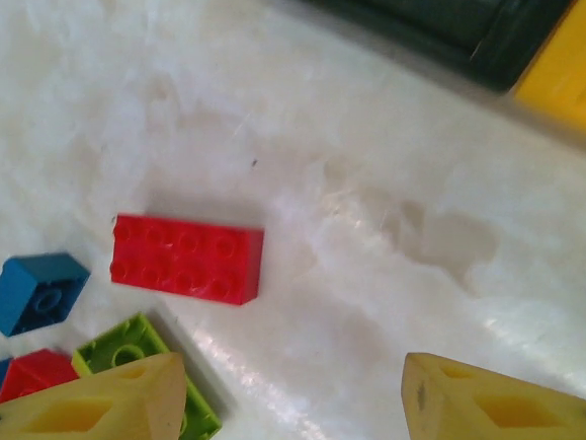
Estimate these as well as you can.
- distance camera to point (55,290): 18.7 cm
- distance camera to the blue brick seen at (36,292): 17.9 cm
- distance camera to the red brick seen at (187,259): 16.7 cm
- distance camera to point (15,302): 17.5 cm
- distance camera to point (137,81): 19.6 cm
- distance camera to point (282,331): 17.6 cm
